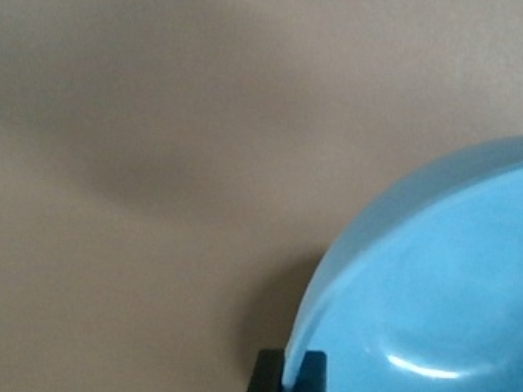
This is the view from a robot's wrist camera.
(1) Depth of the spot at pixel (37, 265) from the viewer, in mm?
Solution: The spot at pixel (37, 265) is at a depth of 393 millimeters.
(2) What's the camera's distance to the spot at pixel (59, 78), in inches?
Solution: The spot at pixel (59, 78) is at a depth of 13.9 inches.
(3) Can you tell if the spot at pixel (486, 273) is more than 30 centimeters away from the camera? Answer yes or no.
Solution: no
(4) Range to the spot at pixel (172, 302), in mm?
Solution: The range from the camera to the spot at pixel (172, 302) is 408 millimeters.
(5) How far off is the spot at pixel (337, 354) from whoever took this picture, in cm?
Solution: The distance from the camera to the spot at pixel (337, 354) is 18.4 centimeters.
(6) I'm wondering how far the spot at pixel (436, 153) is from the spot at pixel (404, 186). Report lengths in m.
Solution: The spot at pixel (404, 186) and the spot at pixel (436, 153) sit about 0.252 meters from each other.
